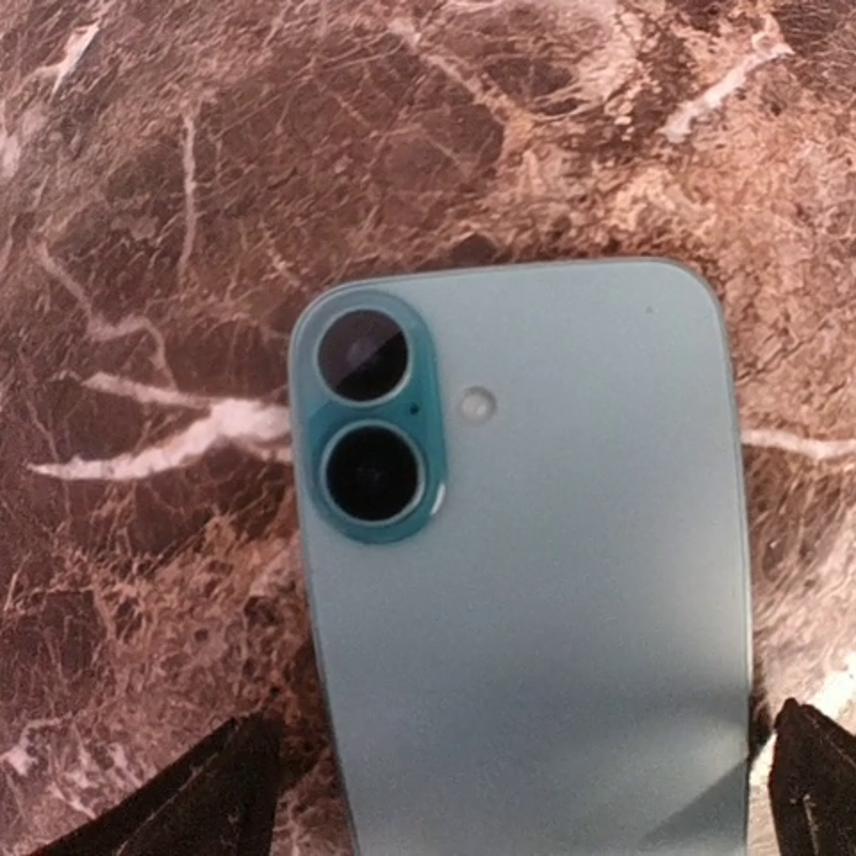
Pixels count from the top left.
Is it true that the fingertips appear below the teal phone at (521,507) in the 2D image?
yes
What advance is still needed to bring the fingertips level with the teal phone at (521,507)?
0.016 metres
